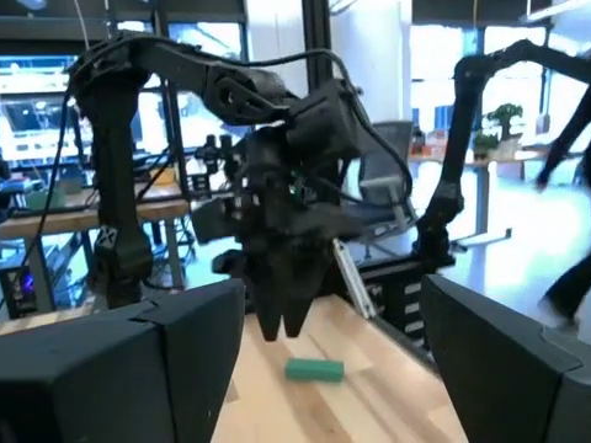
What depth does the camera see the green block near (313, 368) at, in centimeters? 51.1
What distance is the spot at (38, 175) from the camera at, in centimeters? 367.3
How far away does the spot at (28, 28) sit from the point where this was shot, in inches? 146.7
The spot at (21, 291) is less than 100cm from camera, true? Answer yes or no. no
